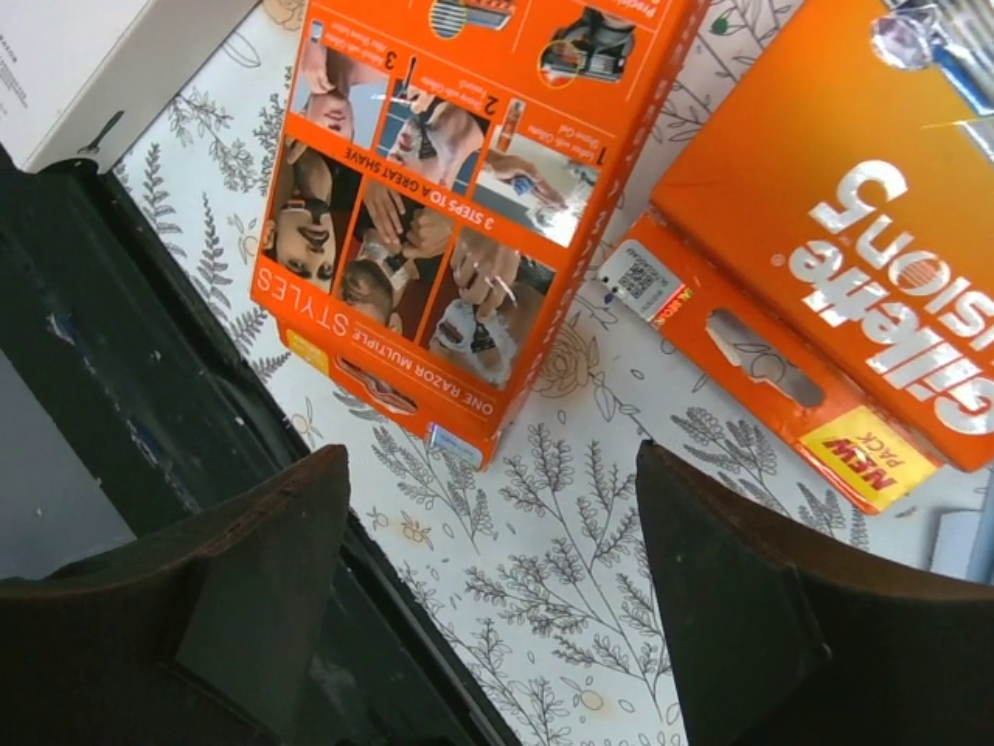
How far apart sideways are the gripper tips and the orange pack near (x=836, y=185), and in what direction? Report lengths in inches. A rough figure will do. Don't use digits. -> Three inches right
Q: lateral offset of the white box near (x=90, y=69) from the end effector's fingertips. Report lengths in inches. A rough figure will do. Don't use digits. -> Five inches left
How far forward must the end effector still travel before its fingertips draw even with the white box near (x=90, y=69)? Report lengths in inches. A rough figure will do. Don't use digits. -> Five inches
